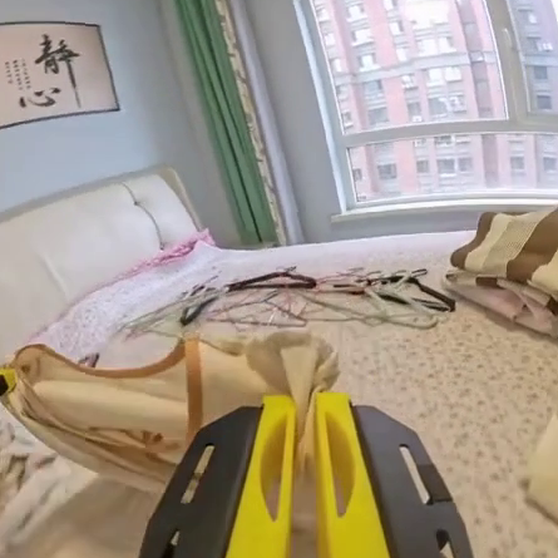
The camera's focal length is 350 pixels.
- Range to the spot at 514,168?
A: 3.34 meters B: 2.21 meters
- B
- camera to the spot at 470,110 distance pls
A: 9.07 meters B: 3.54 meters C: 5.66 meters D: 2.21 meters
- D
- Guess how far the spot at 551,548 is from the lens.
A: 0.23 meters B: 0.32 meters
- A
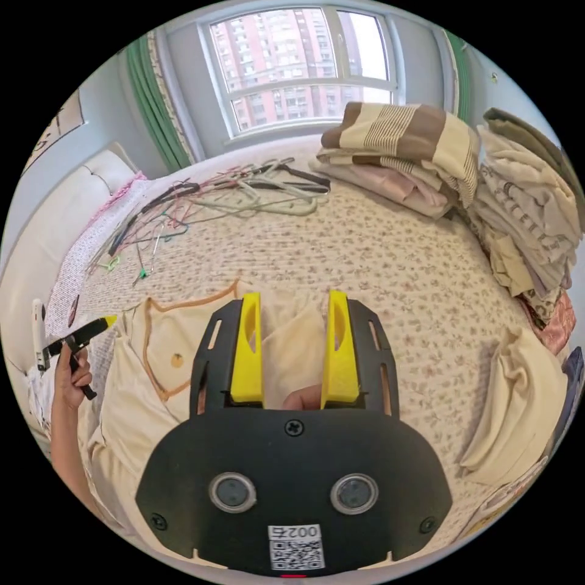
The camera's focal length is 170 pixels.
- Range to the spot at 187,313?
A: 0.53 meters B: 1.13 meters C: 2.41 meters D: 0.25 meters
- D
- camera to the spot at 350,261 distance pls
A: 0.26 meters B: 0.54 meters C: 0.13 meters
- A
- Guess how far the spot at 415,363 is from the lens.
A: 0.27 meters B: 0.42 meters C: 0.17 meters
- C
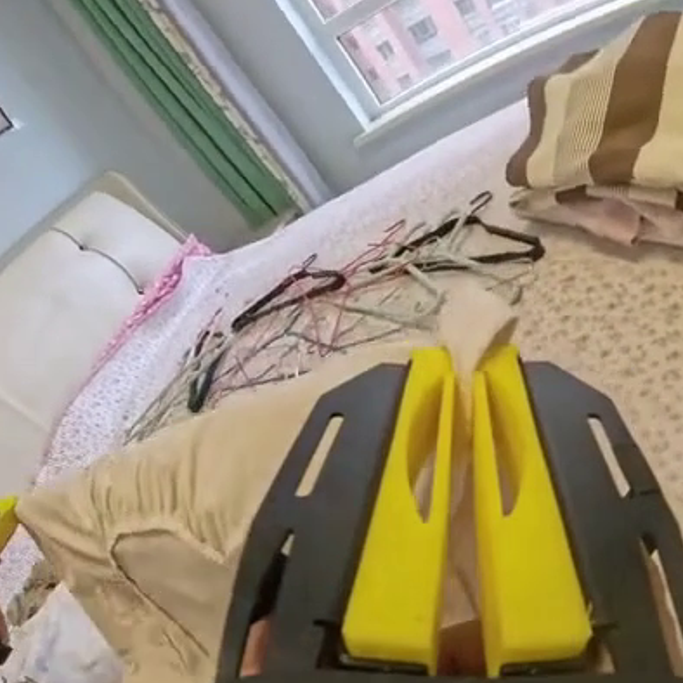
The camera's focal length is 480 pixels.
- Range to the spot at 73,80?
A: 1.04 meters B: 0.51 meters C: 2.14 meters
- C
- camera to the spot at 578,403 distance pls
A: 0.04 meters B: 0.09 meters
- B
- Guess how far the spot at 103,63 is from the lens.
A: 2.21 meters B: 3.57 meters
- A
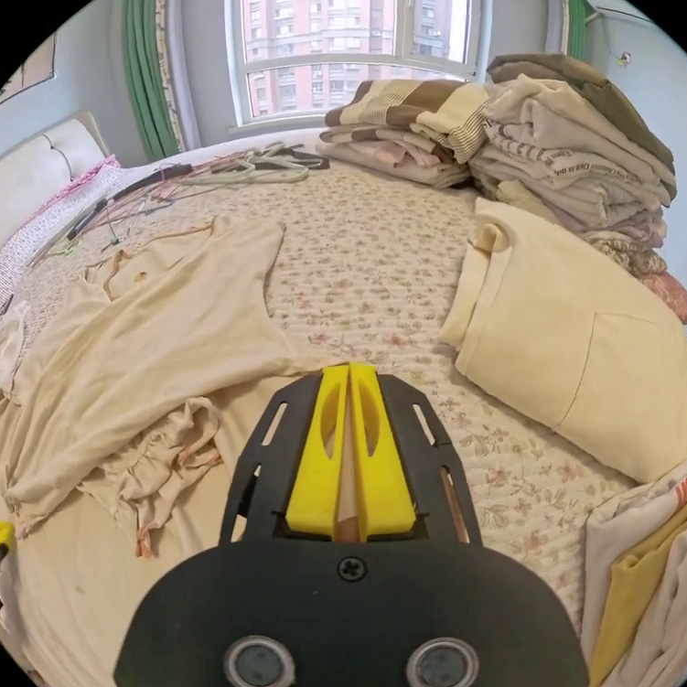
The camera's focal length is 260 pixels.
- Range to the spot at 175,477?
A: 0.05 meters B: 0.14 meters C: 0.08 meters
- B
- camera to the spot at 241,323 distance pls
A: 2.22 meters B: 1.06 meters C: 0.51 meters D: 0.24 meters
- D
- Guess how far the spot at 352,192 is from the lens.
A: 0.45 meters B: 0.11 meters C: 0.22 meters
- A
